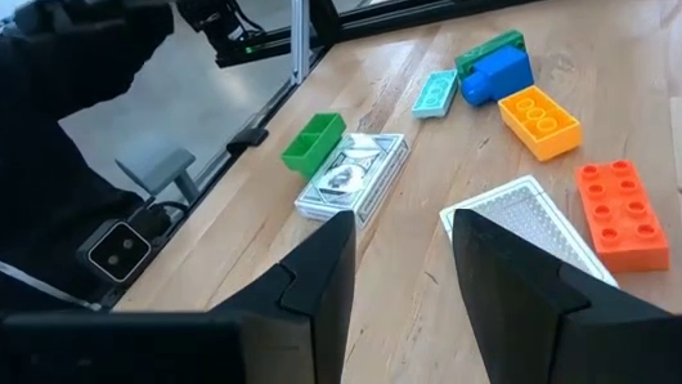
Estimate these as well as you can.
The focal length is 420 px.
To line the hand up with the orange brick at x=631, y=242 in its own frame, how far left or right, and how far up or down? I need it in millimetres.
Shift 125 mm to the right and 59 mm down.
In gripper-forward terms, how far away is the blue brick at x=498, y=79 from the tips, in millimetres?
264 mm along the approach axis.
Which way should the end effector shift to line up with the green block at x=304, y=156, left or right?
left
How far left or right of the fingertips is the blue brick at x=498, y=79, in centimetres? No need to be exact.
Just about 11 cm to the right.
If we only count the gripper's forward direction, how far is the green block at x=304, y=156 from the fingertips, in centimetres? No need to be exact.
Around 24 cm forward.
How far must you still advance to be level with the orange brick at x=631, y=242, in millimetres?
83 mm.
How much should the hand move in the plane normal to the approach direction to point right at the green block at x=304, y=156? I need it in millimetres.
To line the gripper up with the green block at x=304, y=156 in its own frame, it should move 62 mm to the left and 74 mm down.
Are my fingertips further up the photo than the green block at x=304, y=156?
No.
